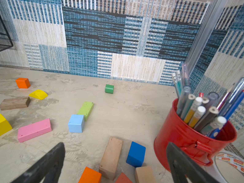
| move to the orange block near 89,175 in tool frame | 4.3 centimeters to the left / 10.0 centimeters down / 2.9 centimeters forward |
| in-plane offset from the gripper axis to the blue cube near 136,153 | 3.9 centimeters to the right / 10.3 centimeters down |
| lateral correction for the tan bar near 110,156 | left |
